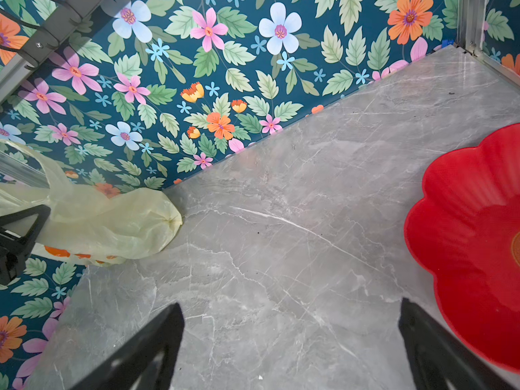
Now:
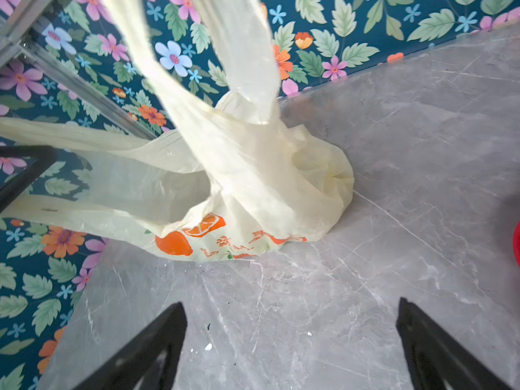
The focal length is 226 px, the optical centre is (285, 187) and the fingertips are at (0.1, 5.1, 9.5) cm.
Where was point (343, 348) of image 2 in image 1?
[292, 383]
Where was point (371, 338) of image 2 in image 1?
[317, 363]
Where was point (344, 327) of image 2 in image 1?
[292, 359]
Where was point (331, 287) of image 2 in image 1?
[278, 321]
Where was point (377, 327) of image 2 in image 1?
[321, 350]
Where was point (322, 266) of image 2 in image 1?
[269, 302]
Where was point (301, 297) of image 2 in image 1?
[251, 340]
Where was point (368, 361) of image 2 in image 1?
[315, 389]
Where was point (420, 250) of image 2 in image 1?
[350, 263]
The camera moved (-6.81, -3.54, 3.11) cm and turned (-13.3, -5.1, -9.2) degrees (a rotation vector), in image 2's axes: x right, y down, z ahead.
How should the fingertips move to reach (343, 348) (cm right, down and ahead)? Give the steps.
Same point in image 1: (292, 383)
Lens distortion: small
Without the rotation = (292, 383) rotated by (13.3, 5.1, 9.2) degrees = (287, 306)
Parallax in x = 287 - 343 = -56 px
Pixels from centre = 287 - 285 = 2 px
Depth = (focal length × move right - pixels from centre × move ahead) / parallax = (226 × (-6.81) - 2 × 3.11) / (-56) = (-1539.06 - 6.22) / (-56) = -1545.28 / (-56) = 27.6 cm
Right of the camera ≈ 7.1 cm
Down from the camera ≈ 18.4 cm
Offset = (right, down, depth) - fingertips = (7.1, 18.4, 27.6) - (0.1, 5.1, 9.5) = (7.0, 13.3, 18.1) cm
Between the fingers? no
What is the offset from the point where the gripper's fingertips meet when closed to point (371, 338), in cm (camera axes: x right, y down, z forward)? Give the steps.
Same point in image 1: (317, 363)
Lens distortion: small
Without the rotation = (317, 363) rotated by (13.3, 5.1, 9.2) degrees = (311, 296)
Parallax in x = 311 - 371 = -60 px
Pixels from centre = 311 - 285 = 26 px
Depth = (focal length × move right - pixels from centre × move ahead) / parallax = (226 × (-6.81) - 26 × 3.11) / (-60) = (-1539.06 - 80.86) / (-60) = -1619.92 / (-60) = 27.0 cm
Right of the camera ≈ 10.3 cm
Down from the camera ≈ 16.9 cm
Offset = (right, down, depth) - fingertips = (10.3, 16.9, 27.0) - (0.1, 5.1, 9.5) = (10.2, 11.8, 17.5) cm
Between the fingers? no
